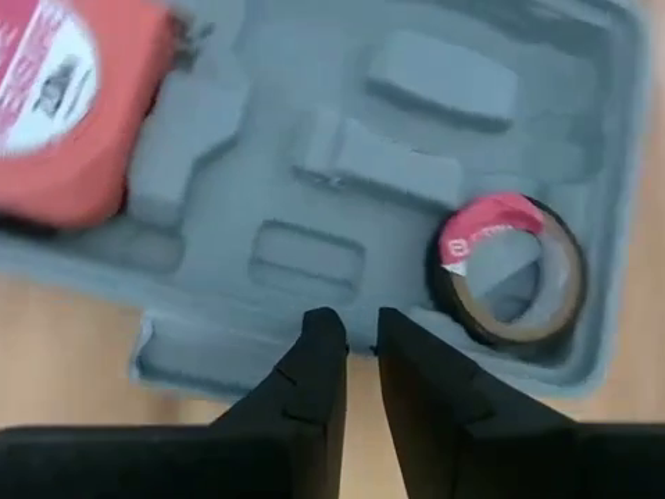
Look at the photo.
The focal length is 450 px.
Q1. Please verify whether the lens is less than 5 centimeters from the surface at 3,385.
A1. No.

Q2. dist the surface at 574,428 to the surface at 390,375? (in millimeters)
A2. 54 millimeters.

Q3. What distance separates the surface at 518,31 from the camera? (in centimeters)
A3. 15.2 centimeters.

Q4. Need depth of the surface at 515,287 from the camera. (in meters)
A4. 0.132 meters.

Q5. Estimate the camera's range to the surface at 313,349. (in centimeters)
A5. 8.1 centimeters.

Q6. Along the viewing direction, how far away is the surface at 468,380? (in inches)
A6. 2.8 inches.

